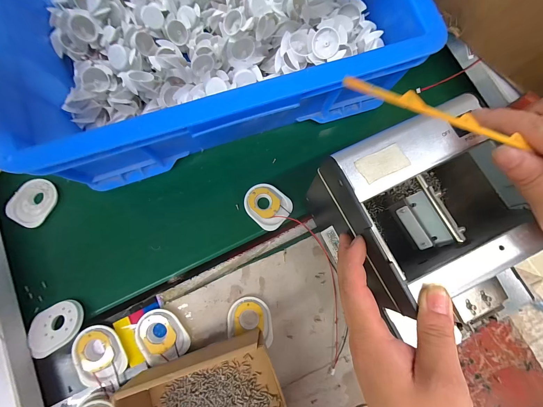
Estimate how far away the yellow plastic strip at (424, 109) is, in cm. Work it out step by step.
Edge pixels: (343, 78), (527, 143)
True size ≈ 10.7 cm
Size in the image = √((527 − 343)² + (143 − 78)²) = 195 px
Focal length ≈ 260 px
Distance = focal length × true size / size in the image = 260 × 10.7 / 195 = 14.3 cm
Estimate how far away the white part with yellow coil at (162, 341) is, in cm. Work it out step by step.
Edge pixels: (147, 312), (173, 359)
True size ≈ 5.7 cm
Size in the image = √((173 − 147)² + (359 − 312)²) = 54 px
Distance = focal length × true size / size in the image = 260 × 5.7 / 54 = 27.4 cm
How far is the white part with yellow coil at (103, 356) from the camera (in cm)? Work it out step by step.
Edge pixels: (99, 324), (99, 386)
True size ≈ 6.5 cm
Size in the image = 386 − 324 = 62 px
Distance = focal length × true size / size in the image = 260 × 6.5 / 62 = 27.3 cm
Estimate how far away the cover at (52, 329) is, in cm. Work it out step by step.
Edge pixels: (28, 344), (83, 309)
True size ≈ 7.1 cm
Size in the image = √((83 − 28)² + (344 − 309)²) = 65 px
Distance = focal length × true size / size in the image = 260 × 7.1 / 65 = 28.4 cm
